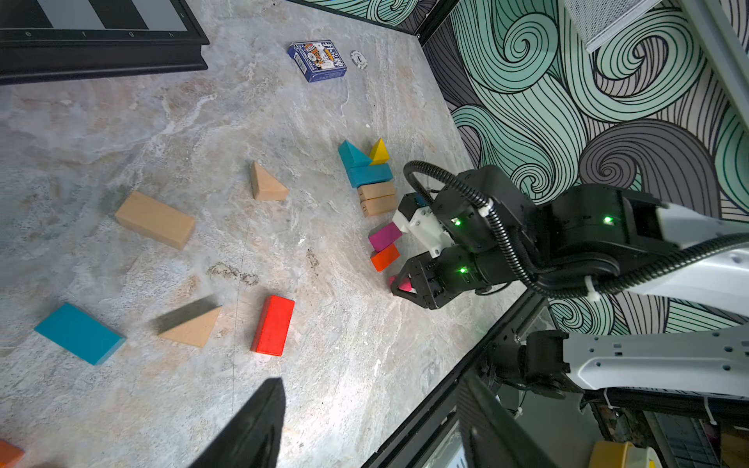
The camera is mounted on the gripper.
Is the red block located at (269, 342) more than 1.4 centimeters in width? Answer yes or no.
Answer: Yes
